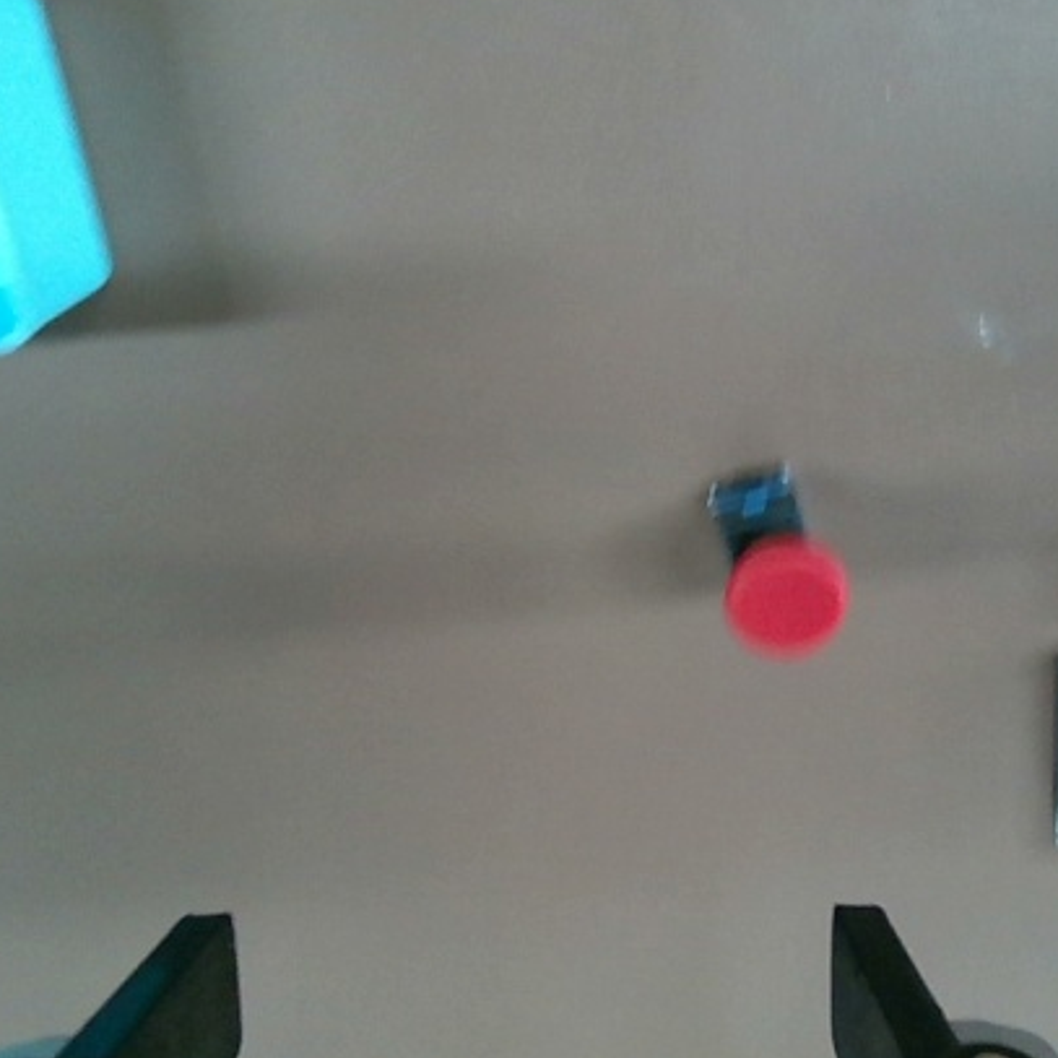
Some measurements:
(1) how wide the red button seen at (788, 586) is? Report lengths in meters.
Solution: Just about 0.037 meters.
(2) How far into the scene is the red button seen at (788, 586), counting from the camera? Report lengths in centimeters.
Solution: Somewhere near 30.9 centimeters.
